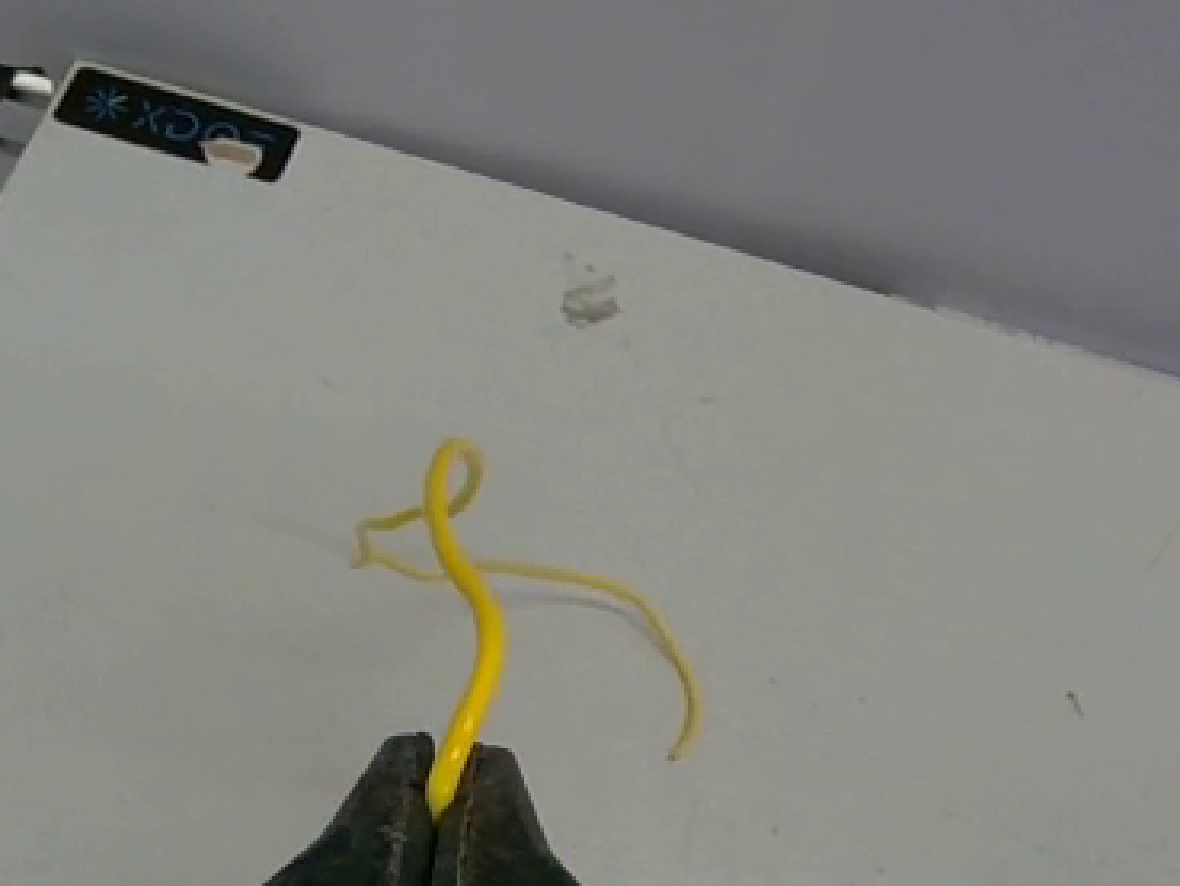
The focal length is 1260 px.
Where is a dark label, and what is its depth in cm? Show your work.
Pixel: (110, 107)
Edges: (64, 92), (288, 156)
Apparent size = √((288 - 64)² + (156 - 92)²) = 233 px
Actual size ≈ 11.1 cm
Depth = focal length · actual size / apparent size = 1260 · 11.1 / 233 = 60.0 cm
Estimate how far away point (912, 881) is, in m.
0.483
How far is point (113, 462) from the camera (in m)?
0.520
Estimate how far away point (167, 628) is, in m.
0.496
